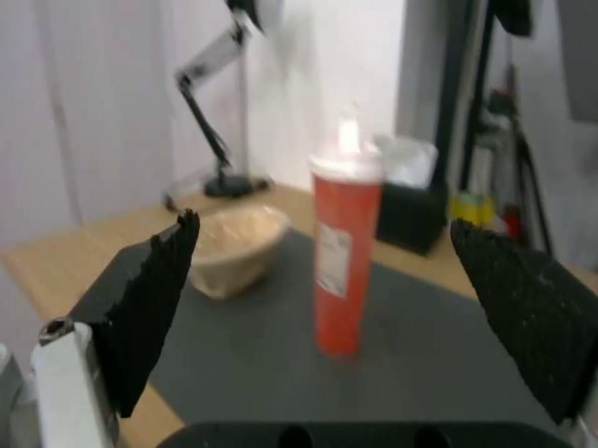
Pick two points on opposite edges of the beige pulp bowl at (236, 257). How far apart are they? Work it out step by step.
True size ≈ 15.4 cm
Edge pixels: (227, 297), (249, 206)
Size in pixels = √((249 - 227)² + (297 - 206)²) = 94 px
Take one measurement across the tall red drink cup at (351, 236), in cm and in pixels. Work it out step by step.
True size ≈ 6.4 cm
Edge pixels: (315, 238), (373, 236)
Size in pixels = √((373 - 315)² + (238 - 236)²) = 58 px
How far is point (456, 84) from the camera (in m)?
0.766
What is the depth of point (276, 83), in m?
0.955
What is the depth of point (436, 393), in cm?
33.0
